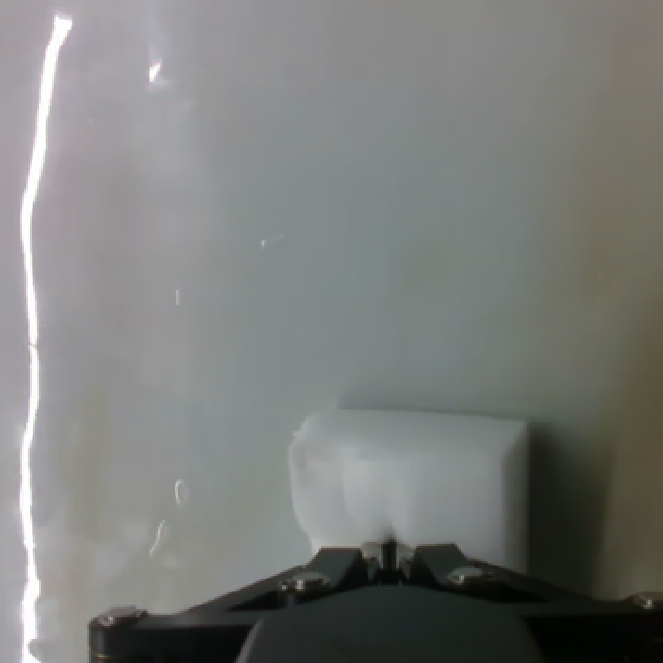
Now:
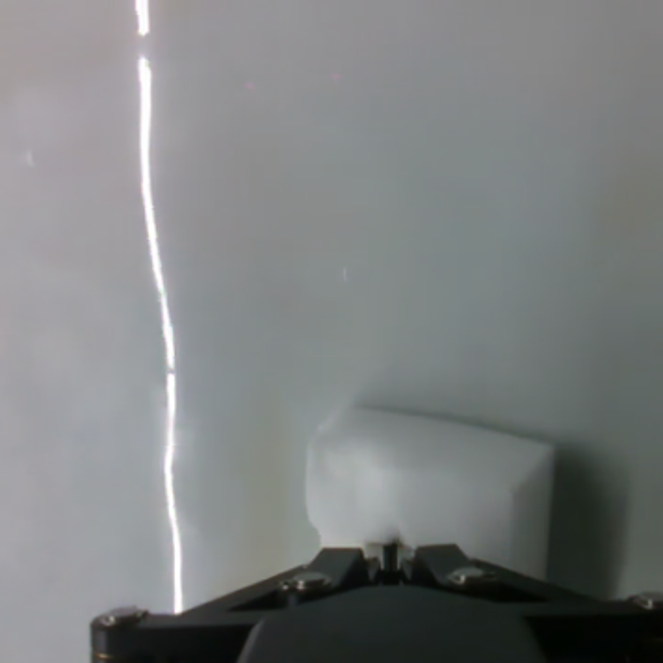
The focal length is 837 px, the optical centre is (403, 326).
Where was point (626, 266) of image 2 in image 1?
[418, 326]
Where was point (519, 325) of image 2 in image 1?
[323, 366]
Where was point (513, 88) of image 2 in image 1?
[337, 153]
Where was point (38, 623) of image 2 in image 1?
out of view
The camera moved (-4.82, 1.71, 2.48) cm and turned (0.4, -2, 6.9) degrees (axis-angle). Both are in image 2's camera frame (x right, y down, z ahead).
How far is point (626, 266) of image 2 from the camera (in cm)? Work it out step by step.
In image 1: (418, 326)
Lens distortion: small
With the camera's turn undone = (418, 326) rotated by (-0.4, 2, -6.9) degrees = (447, 328)
Parallax in x = 447 − 626 = -179 px
Pixels from centre = 447 − 403 = 44 px
Depth = (focal length × move right − pixels from centre × move ahead) / parallax = (837 × (-4.82) − 44 × 2.48) / (-179) = (-4034.34 − 109.12) / (-179) = -4143.46 / (-179) = 23.1 cm
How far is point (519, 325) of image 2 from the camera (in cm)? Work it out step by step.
In image 1: (323, 366)
Lens distortion: small
With the camera's turn undone = (323, 366) rotated by (-0.4, 2, -6.9) degrees = (358, 379)
Parallax in x = 358 − 519 = -161 px
Pixels from centre = 358 − 403 = -45 px
Depth = (focal length × move right − pixels from centre × move ahead) / parallax = (837 × (-4.82) − (-45) × 2.48) / (-161) = (-4034.34 − (-111.6)) / (-161) = -3922.74 / (-161) = 24.4 cm
